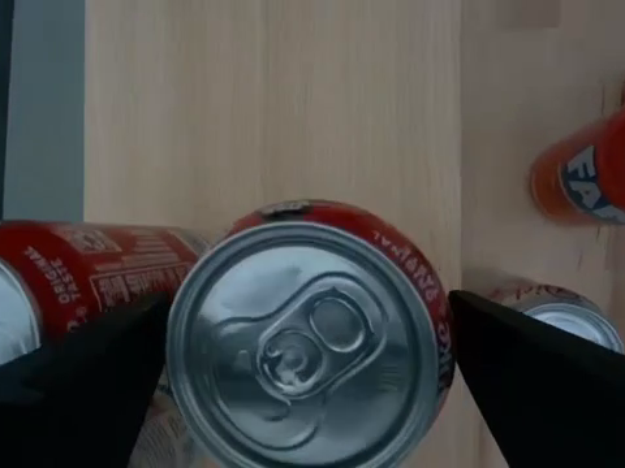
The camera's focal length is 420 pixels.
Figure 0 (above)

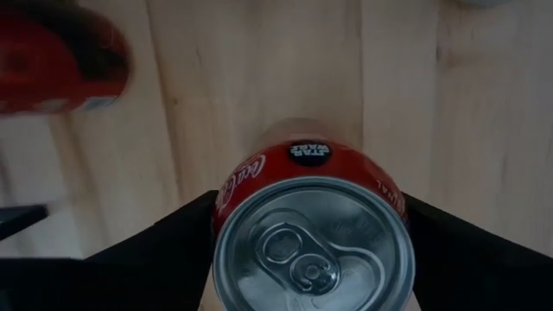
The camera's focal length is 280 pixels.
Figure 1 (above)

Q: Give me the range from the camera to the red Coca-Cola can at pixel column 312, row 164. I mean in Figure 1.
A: About 7.6 centimetres
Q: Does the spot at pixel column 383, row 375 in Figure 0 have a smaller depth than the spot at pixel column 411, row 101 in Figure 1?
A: Yes
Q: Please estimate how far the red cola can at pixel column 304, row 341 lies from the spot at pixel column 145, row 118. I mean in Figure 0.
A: About 18.4 centimetres
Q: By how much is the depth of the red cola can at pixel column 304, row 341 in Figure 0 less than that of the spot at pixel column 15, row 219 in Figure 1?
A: 13.5 centimetres
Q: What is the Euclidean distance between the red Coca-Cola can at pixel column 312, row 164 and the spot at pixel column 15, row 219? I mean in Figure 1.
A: About 25.8 centimetres
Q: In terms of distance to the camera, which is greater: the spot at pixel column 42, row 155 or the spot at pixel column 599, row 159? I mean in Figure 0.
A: The spot at pixel column 42, row 155
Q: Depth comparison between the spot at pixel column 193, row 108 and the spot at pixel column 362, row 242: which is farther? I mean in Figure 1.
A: The spot at pixel column 193, row 108
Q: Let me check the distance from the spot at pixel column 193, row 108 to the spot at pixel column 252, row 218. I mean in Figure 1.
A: About 14.4 centimetres
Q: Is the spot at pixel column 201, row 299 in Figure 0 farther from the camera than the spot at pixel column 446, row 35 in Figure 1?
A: No
